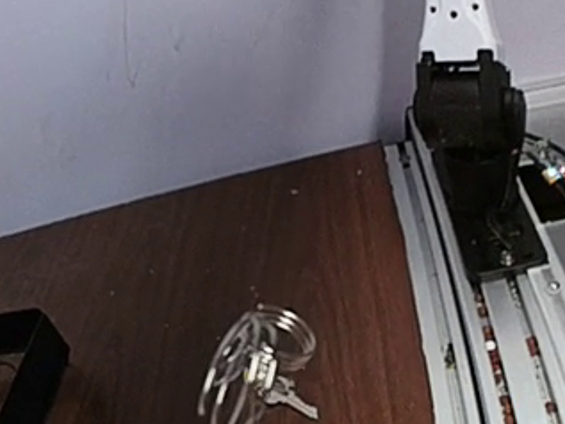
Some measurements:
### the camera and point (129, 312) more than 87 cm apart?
No

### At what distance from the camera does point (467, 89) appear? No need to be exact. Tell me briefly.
I'd estimate 43 cm.

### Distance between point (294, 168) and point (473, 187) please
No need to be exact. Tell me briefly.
They're about 25 cm apart.

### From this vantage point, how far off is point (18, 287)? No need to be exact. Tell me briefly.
Point (18, 287) sits about 67 cm away.

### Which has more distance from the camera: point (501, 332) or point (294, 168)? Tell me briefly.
Point (294, 168) is the farther one.

